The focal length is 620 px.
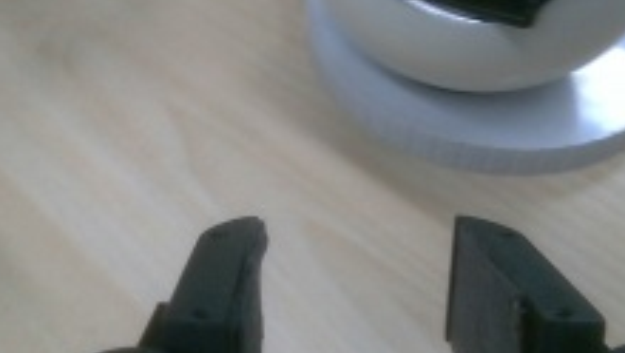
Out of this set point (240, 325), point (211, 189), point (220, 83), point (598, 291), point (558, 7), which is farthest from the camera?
point (220, 83)

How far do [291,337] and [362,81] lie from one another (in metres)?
0.11

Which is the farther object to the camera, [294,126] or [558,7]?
[294,126]

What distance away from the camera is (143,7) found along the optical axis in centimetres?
31.1

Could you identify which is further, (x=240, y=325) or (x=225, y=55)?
(x=225, y=55)

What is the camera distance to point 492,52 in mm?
207

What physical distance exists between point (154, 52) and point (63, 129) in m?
0.06

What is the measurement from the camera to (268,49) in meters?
0.29

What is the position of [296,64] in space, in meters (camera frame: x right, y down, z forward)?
(-0.007, -0.051, 0.285)

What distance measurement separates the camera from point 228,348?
0.07 meters

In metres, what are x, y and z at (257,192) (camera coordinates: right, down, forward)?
(-0.022, 0.006, 0.243)

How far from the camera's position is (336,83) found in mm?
267

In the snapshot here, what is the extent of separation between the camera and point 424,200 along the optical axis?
0.786 ft

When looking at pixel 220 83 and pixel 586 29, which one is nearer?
pixel 586 29

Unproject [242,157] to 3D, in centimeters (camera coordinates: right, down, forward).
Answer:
(-2.9, -0.7, 25.3)

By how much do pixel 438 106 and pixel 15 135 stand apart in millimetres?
177

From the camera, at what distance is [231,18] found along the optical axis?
306 millimetres

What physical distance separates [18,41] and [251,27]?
0.365ft

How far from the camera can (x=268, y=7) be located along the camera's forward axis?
1.017 feet

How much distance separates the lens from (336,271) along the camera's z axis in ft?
0.73

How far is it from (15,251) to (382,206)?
139 millimetres

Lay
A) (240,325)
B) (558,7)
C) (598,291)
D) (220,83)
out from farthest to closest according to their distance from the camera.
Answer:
(220,83) > (598,291) > (558,7) > (240,325)

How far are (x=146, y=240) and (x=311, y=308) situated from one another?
2.67 inches
